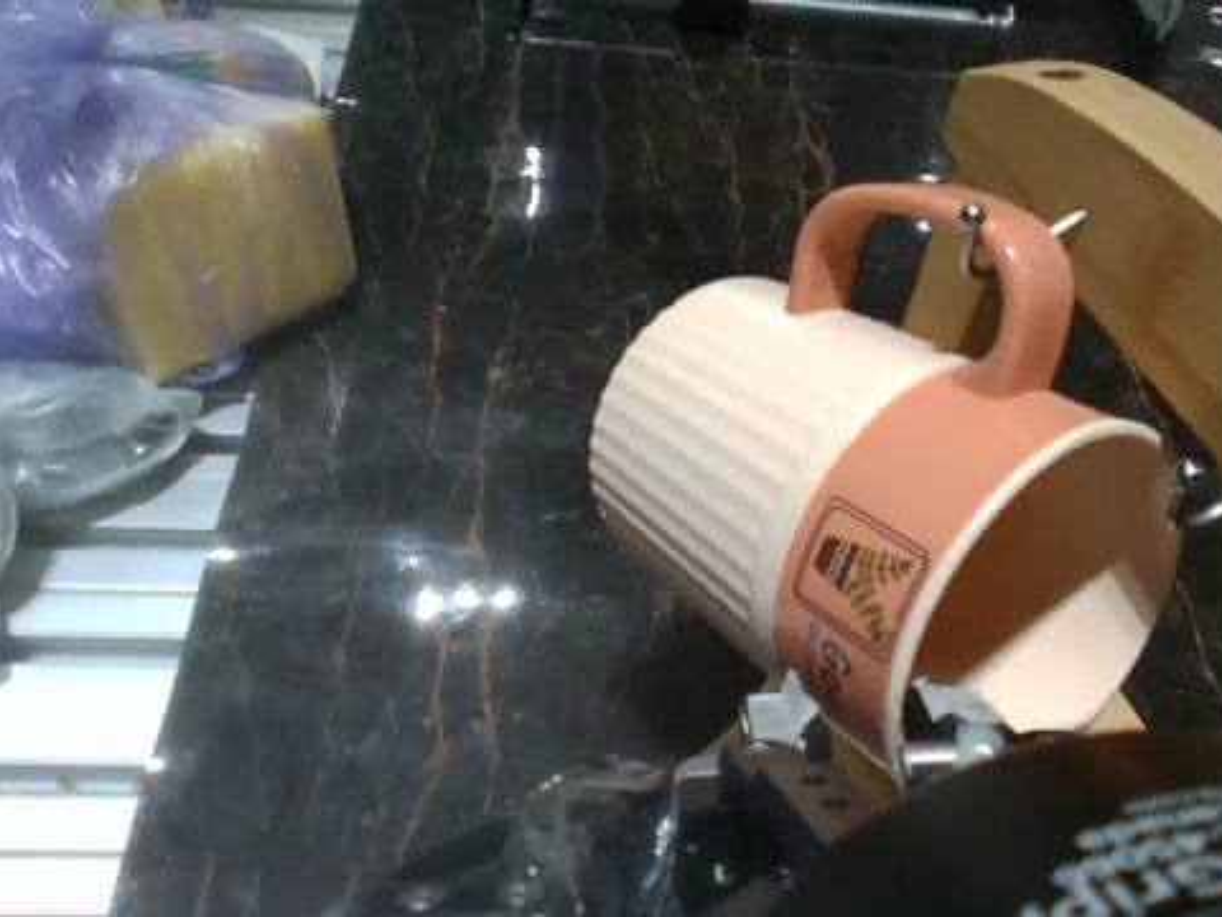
With the gripper at the image centre, which of its sides is more likely to bump the yellow block located at (230, 240), right or left?
A: right
B: left
B

Scanning upward from the bottom edge of the image, which of the yellow block located at (230, 240) or the salmon-pink cup do you hit last?
A: the salmon-pink cup
B: the yellow block
B

Coming at the salmon-pink cup from the side opposite the yellow block located at (230, 240): is that the right or left in the camera image?
A: right
B: left
A

In a left-to-right mirrored copy of this picture, which half holds the salmon-pink cup: left or right?
A: left
B: right
A

